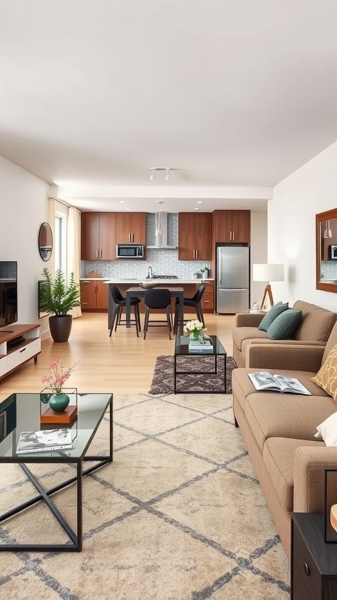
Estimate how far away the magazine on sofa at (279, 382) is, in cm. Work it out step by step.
Edges: (248, 374), (310, 395)
True span ≈ 41.4 cm
Span in pixels = √((310 - 248)² + (395 - 374)²) = 65 px
Focal length ≈ 450 px
Depth = focal length · true span / span in pixels = 450 · 41.4 / 65 = 286.6 cm
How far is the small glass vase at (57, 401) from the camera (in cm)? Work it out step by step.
Edges: (48, 401), (69, 401)
True span ≈ 11.3 cm
Span in pixels = 69 - 48 = 21 px
Depth = focal length · true span / span in pixels = 450 · 11.3 / 21 = 242.1 cm
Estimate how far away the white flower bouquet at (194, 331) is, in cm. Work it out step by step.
Edges: (183, 329), (206, 329)
True span ≈ 23.0 cm
Span in pixels = 206 - 183 = 23 px
Depth = focal length · true span / span in pixels = 450 · 23.0 / 23 = 450.0 cm
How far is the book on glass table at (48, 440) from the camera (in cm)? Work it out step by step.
Edges: (17, 443), (73, 437)
True span ≈ 25.7 cm
Span in pixels = √((73 - 17)² + (443 - 437)²) = 56 px
Depth = focal length · true span / span in pixels = 450 · 25.7 / 56 = 206.5 cm
